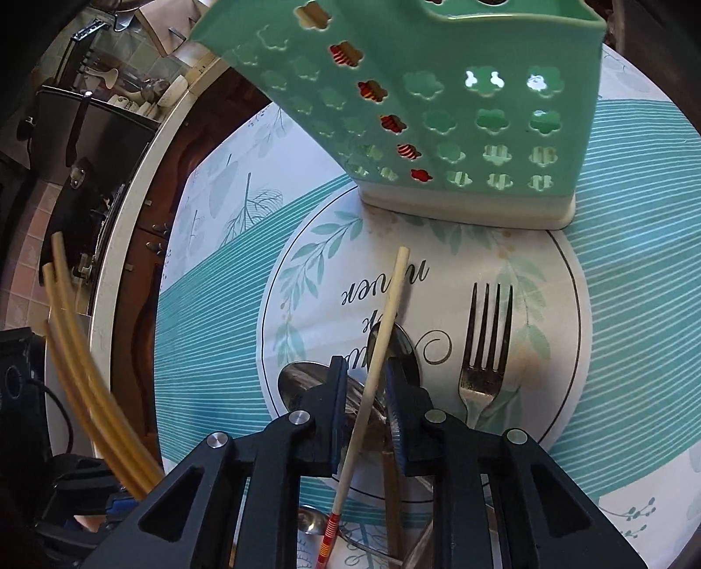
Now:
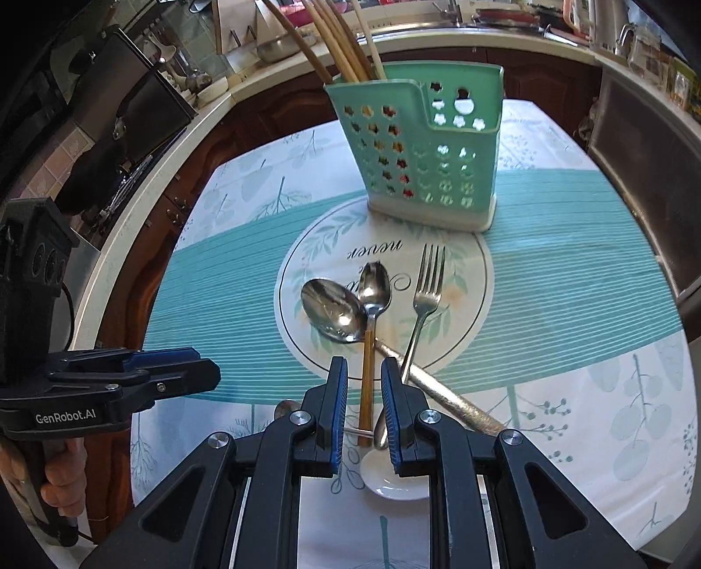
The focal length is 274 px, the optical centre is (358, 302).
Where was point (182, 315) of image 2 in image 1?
[178, 382]
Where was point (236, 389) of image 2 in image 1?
hidden
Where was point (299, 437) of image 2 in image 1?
on the gripper
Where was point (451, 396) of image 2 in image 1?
hidden
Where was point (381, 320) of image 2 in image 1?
hidden
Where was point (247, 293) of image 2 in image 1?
[229, 360]
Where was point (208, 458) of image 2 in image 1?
on the gripper
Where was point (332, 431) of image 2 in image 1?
on the gripper
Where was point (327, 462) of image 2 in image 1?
on the gripper
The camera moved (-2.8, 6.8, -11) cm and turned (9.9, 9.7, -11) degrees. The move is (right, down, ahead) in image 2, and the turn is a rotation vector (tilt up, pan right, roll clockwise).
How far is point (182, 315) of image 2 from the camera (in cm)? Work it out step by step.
Match in image 1: (178, 382)
Lens distortion: too large to triangulate
Depth ≈ 30.9 cm
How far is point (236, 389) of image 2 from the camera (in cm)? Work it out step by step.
Match in image 1: hidden, so can't triangulate
Depth ≈ 23.7 cm
